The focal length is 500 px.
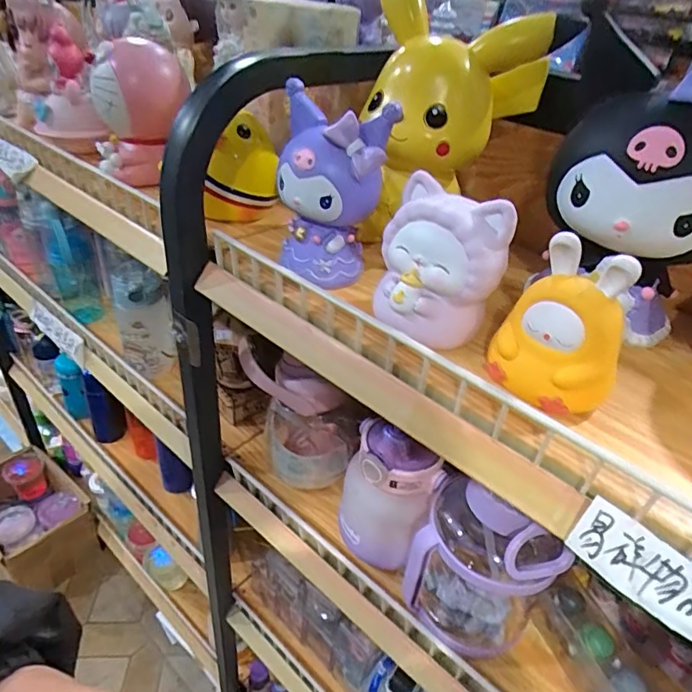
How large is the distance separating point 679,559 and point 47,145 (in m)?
0.802

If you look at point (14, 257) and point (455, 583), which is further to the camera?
point (14, 257)

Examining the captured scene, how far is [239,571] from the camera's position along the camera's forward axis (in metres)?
0.894

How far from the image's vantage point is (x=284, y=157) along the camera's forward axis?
408mm

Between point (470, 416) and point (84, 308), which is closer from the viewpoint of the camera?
point (470, 416)

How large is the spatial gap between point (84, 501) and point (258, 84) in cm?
122.1

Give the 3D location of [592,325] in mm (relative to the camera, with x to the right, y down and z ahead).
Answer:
(155, -13, 316)

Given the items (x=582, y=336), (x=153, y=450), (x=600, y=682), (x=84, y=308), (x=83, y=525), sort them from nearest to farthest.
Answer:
(x=582, y=336)
(x=600, y=682)
(x=84, y=308)
(x=153, y=450)
(x=83, y=525)

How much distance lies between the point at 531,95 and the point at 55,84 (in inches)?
23.55

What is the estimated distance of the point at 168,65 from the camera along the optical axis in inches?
21.71

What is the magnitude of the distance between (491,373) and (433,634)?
0.925 ft

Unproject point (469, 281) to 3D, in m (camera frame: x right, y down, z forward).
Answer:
(0.088, -0.046, 0.357)

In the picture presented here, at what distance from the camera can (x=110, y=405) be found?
3.518 ft

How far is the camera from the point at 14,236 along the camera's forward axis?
931 mm

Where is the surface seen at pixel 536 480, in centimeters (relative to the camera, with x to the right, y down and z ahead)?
(11.9, 8.3, 31.2)

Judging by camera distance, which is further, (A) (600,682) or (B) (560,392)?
(A) (600,682)

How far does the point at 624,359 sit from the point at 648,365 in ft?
0.066

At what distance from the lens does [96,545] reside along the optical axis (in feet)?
4.572

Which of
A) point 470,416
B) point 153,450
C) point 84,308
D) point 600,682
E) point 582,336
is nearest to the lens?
point 582,336

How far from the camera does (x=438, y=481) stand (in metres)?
0.481

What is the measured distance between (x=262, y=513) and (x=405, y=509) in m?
0.209

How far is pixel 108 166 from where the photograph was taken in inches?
23.67

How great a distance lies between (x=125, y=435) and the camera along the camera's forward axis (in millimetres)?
1096
